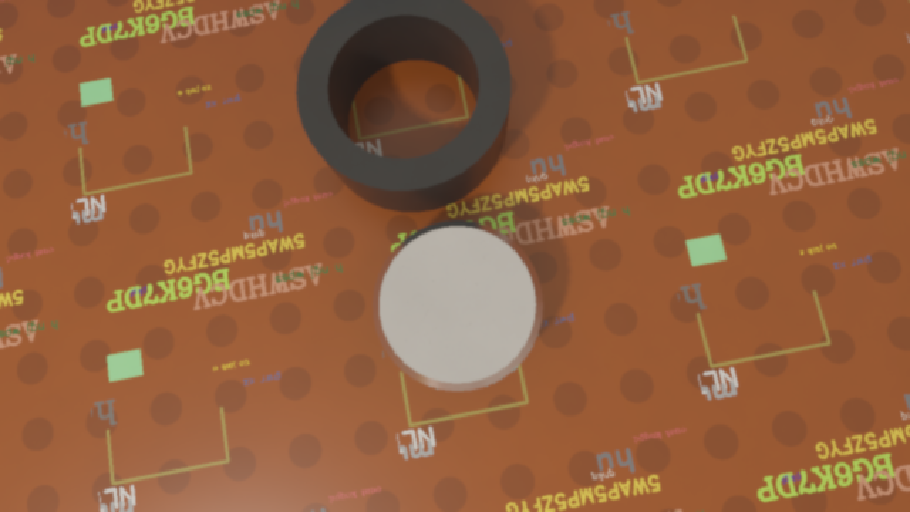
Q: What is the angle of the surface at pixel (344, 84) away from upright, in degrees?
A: 0
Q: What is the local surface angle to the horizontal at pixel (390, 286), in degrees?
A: 2
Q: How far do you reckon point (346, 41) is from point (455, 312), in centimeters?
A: 14.7
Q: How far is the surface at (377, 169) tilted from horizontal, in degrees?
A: 0
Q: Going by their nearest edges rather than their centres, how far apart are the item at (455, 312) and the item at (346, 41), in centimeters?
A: 1.4
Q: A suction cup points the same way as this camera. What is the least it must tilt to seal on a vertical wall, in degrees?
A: 81
